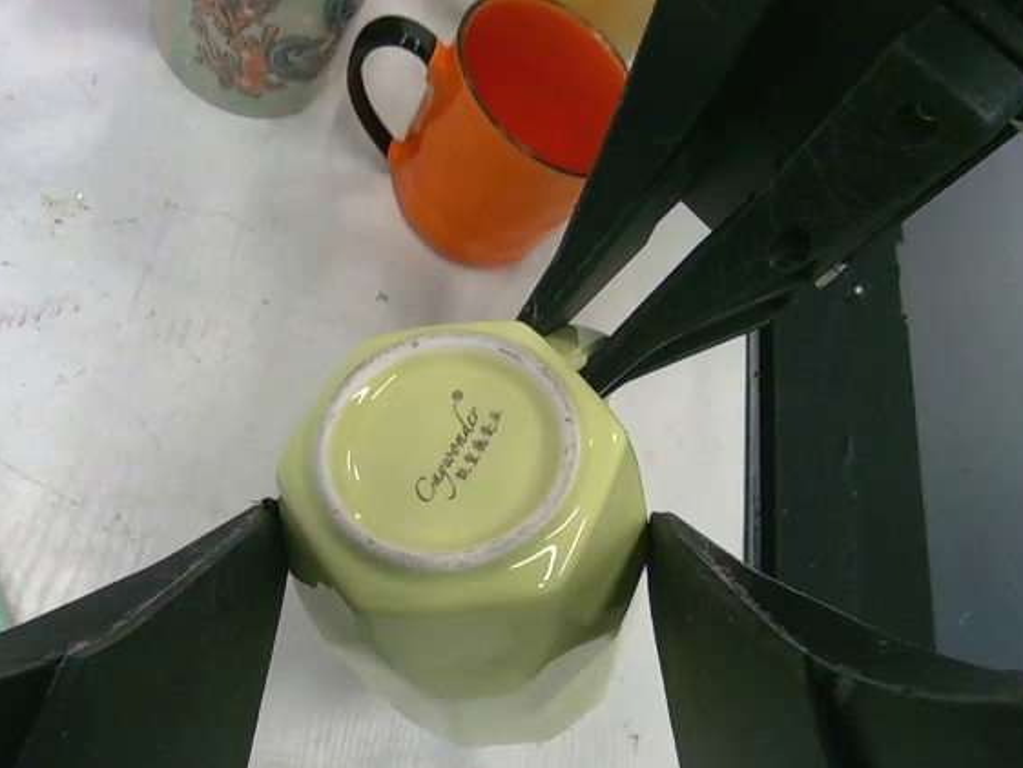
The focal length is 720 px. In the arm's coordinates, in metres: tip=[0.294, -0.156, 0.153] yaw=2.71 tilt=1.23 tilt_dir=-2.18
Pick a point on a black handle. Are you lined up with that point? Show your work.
Black handle: at (389, 30)
Going straight down, the gripper lands at: (464, 526)
Error right in the picture ~ -0.002 m
Error up in the picture ~ 0.204 m
Picture right, in the arm's axes = (cos(yaw), sin(yaw)) = (cos(2.71), sin(2.71)) = (-0.908, 0.418)
Picture up, in the arm's axes = (-sin(yaw), cos(yaw)) = (-0.418, -0.908)
Move = error right * picture right + error up * picture up = -0.002 * (-0.908, 0.418) + 0.204 * (-0.418, -0.908) = (-0.083, -0.186) m
Goal = tip + move = (0.294, -0.156) + (-0.083, -0.186) = (0.211, -0.342) m
Distance to move = sqrt((-0.083)**2 + (-0.186)**2) = 0.204 m
Lined up (within 0.02 m)? 0.204 >= 0.02, so no
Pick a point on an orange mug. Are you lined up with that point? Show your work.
Orange mug: at (495, 157)
Going straight down, the gripper lands at: (464, 526)
Error right in the picture ~ 0.042 m
Error up in the picture ~ 0.160 m
Picture right, in the arm's axes = (cos(yaw), sin(yaw)) = (cos(2.71), sin(2.71)) = (-0.908, 0.418)
Picture up, in the arm's axes = (-sin(yaw), cos(yaw)) = (-0.418, -0.908)
Move = error right * picture right + error up * picture up = 0.042 * (-0.908, 0.418) + 0.160 * (-0.418, -0.908) = (-0.105, -0.128) m
Goal = tip + move = (0.294, -0.156) + (-0.105, -0.128) = (0.189, -0.284) m
Distance to move = sqrt((-0.105)**2 + (-0.128)**2) = 0.166 m
Lined up (within 0.02 m)? 0.166 >= 0.02, so no
